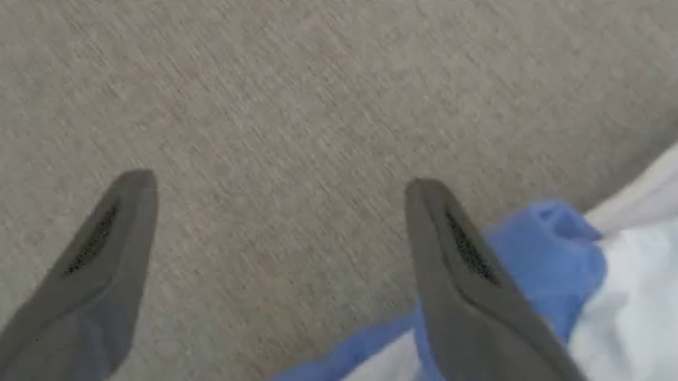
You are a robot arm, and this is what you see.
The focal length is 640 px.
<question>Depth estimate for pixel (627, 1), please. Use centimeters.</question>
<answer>Around 18.8 cm.</answer>
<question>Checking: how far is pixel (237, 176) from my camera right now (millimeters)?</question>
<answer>Around 176 mm.</answer>
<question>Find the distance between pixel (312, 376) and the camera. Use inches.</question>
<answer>Around 6.2 in.</answer>
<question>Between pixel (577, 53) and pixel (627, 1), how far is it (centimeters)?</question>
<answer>Around 2.3 cm.</answer>
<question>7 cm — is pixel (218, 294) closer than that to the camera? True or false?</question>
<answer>False.</answer>
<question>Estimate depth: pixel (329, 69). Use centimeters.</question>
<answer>Around 18.3 cm.</answer>
